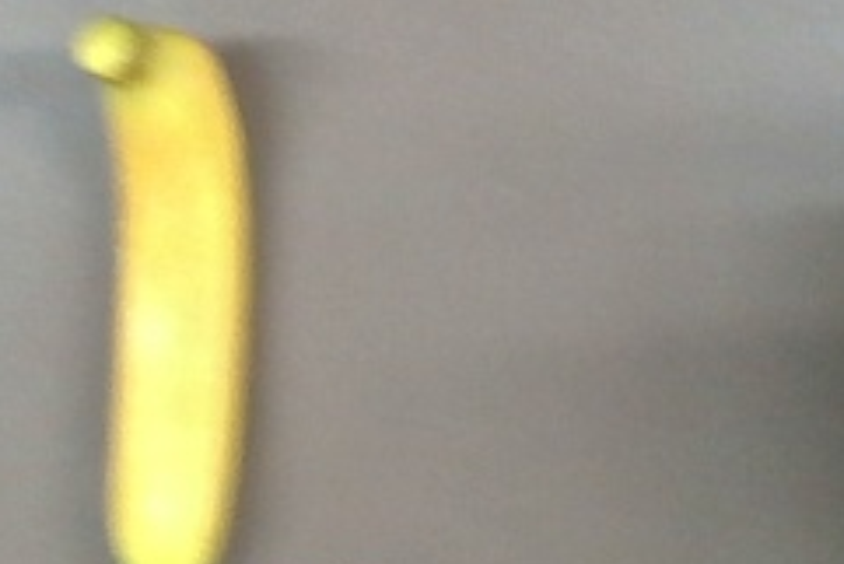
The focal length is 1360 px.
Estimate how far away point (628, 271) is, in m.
0.471
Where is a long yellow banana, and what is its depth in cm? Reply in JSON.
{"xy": [166, 92], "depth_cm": 39.3}
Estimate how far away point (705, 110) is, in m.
0.465
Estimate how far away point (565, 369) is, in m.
0.474
